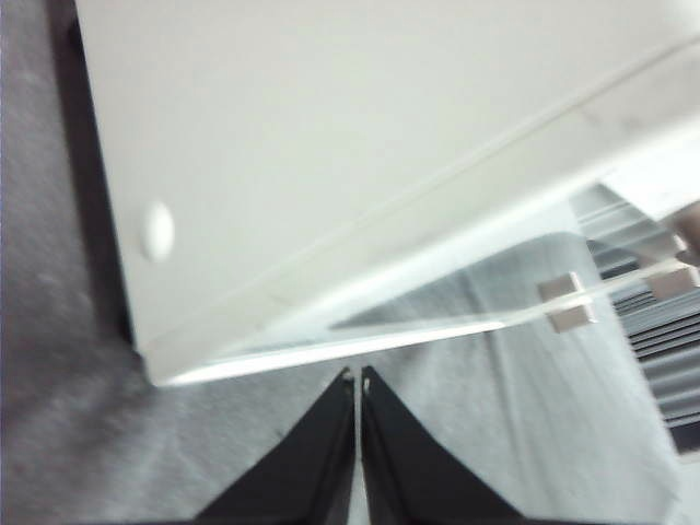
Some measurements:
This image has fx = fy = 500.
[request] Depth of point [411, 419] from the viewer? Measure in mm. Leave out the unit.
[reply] 91
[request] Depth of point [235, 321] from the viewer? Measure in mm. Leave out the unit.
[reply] 139
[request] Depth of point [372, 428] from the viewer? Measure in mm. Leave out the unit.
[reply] 90
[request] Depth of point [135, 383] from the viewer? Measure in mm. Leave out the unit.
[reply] 195
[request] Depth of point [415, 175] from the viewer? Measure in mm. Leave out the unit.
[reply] 103
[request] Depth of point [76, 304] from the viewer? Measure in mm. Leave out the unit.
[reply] 191
